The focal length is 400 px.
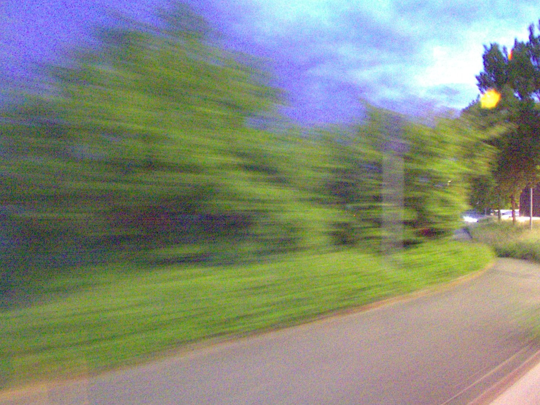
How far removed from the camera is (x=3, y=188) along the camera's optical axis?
405cm

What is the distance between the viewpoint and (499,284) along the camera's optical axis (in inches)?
295

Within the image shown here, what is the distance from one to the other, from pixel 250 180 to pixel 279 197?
22.1 inches

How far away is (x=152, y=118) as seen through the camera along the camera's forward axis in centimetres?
438

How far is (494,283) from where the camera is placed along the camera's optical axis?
7.51 m

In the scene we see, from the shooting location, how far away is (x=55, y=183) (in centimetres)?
416

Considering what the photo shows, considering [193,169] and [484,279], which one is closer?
[193,169]

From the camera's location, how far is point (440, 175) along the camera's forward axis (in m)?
8.30

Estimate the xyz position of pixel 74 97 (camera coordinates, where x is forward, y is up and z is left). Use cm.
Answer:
(452, 111, 213)

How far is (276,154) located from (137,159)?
1879mm

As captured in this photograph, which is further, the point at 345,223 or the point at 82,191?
the point at 345,223

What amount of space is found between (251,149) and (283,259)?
1.56 m

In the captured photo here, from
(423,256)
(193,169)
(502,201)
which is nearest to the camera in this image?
(193,169)

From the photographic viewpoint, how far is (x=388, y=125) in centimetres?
669

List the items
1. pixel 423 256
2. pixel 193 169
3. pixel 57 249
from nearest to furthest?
pixel 193 169
pixel 57 249
pixel 423 256

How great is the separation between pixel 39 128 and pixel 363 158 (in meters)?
5.09

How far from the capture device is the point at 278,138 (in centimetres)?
564

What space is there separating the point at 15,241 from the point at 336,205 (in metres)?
5.53

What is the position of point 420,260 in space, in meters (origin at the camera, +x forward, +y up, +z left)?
(7.42, -1.07, -2.88)

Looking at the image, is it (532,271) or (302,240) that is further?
(532,271)

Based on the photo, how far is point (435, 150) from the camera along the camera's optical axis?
7.96m

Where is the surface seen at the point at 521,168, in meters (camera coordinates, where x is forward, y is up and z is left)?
(19.59, 1.69, -12.87)

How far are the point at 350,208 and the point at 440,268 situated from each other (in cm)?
213
